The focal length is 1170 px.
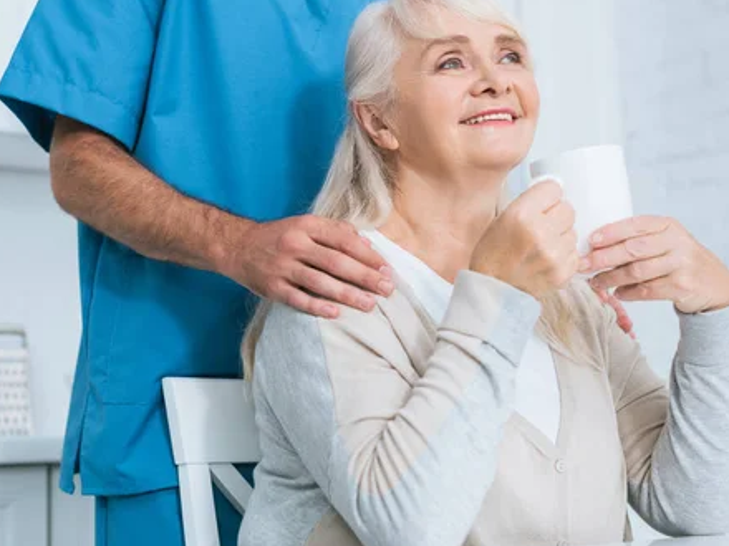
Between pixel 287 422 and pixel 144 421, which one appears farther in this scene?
pixel 144 421

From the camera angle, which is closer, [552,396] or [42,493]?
[552,396]

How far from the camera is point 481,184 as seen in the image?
1.20 meters

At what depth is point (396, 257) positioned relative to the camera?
3.79ft

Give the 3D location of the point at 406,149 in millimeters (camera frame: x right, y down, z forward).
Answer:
(44, -129, 1227)

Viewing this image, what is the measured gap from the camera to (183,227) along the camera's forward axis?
3.89 ft

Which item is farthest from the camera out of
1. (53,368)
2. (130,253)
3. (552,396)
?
(53,368)

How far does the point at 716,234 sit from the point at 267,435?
4.75ft

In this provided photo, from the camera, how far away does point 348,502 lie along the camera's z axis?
953mm

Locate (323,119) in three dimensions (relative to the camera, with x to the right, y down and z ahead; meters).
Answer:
(-0.05, -0.19, 1.43)

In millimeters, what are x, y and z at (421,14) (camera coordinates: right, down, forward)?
(61, -276, 1245)

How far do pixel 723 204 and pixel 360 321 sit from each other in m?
1.45

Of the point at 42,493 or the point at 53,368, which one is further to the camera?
the point at 53,368

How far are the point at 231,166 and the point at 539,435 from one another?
1.67 feet

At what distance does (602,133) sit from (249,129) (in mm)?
1317

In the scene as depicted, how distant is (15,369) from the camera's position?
222cm

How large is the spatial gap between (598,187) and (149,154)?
582 millimetres

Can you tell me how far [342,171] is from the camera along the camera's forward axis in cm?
128

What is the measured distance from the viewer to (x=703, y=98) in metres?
2.36

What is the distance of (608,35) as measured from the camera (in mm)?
2562

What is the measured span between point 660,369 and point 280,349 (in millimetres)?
1545

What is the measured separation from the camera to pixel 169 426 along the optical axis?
1271mm

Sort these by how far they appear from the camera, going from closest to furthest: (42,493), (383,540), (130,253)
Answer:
1. (383,540)
2. (130,253)
3. (42,493)
